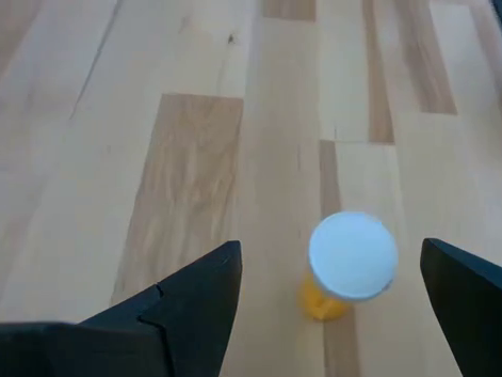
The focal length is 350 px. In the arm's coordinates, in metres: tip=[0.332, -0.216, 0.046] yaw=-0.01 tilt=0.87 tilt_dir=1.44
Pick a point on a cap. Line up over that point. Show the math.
Cap: at (353, 254)
Going straight down, the gripper lands at: (331, 255)
Gap right in the picture ≈ 0.004 m
Gap up in the picture ≈ -0.004 m
Picture right, in the arm's axes = (cos(yaw), sin(yaw)) = (cos(-0.01), sin(-0.01)) = (1.000, -0.010)
Picture up, in the arm's axes = (-sin(yaw), cos(yaw)) = (0.010, 1.000)
Move = gap right × picture right + gap up × picture up = 0.004 × (1.000, -0.010) + (-0.004) × (0.010, 1.000) = (0.004, -0.004) m
New position = tip + move = (0.332, -0.216) + (0.004, -0.004) = (0.336, -0.220) m
Length of the move = √(0.004² + (-0.004)²) = 0.006 m
Already lined up (within 0.02 m)? 0.006 < 0.02, so yes
